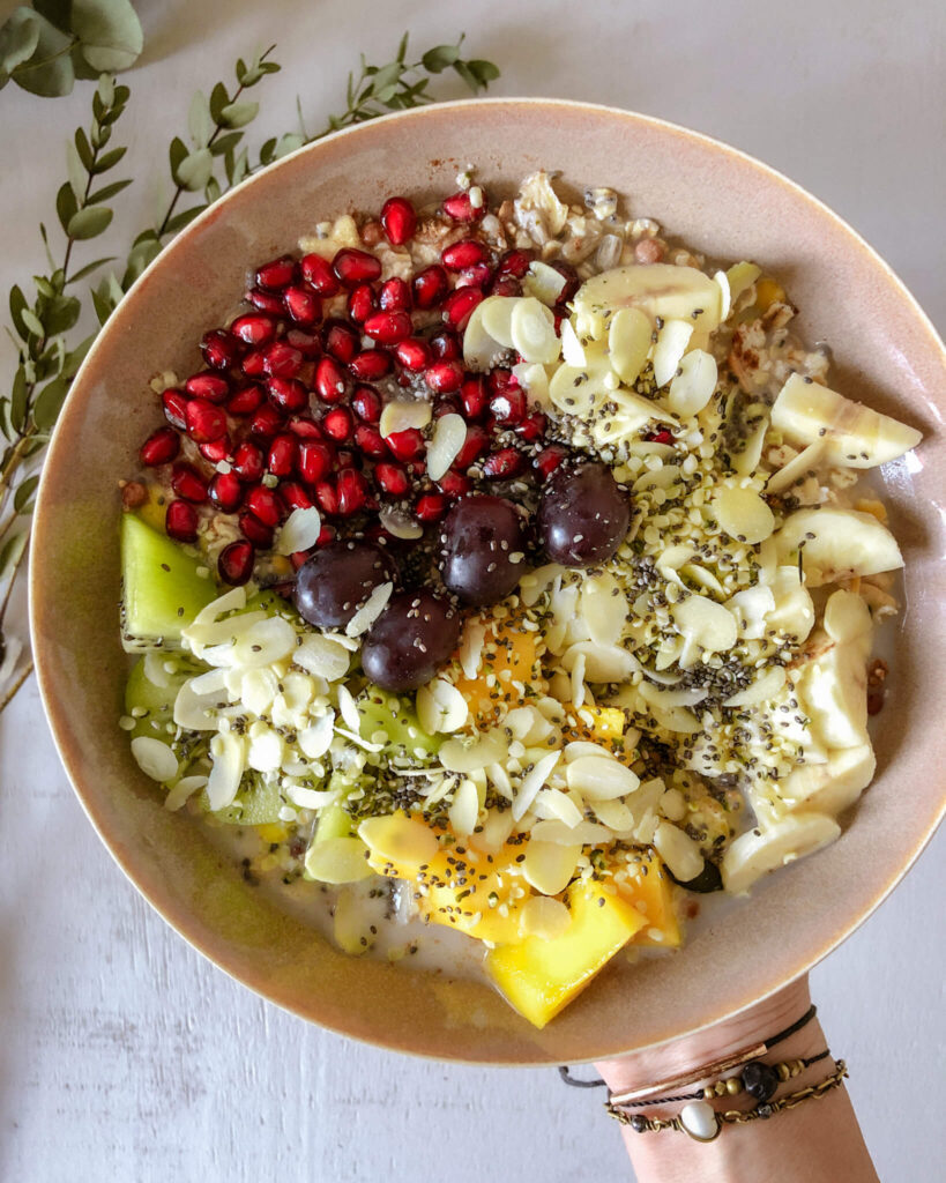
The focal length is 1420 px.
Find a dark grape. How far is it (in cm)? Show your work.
Pixel: (483, 549)
Endpoints: (477, 604), (488, 497)
Size in pixels = √((488 - 477)² + (604 - 497)²) = 108 px
Real size ≈ 2.2 cm
Distance from the camera = focal length × real size / size in pixels = 1420 × 2.2 / 108 = 28.9 cm
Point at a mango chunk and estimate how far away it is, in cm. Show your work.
Pixel: (564, 954)
Endpoints: (508, 999), (628, 902)
Size in pixels = √((628 - 508)² + (999 - 902)²) = 154 px
Real size ≈ 3.2 cm
Distance from the camera = focal length × real size / size in pixels = 1420 × 3.2 / 154 = 29.5 cm
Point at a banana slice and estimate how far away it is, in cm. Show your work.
Pixel: (840, 425)
Endpoints: (776, 400), (908, 451)
Size in pixels = √((908 - 776)² + (451 - 400)²) = 142 px
Real size ≈ 3.0 cm
Distance from the camera = focal length × real size / size in pixels = 1420 × 3.0 / 142 = 30.0 cm
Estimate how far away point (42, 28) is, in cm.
31.7
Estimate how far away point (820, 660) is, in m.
0.298
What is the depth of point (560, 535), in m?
0.290
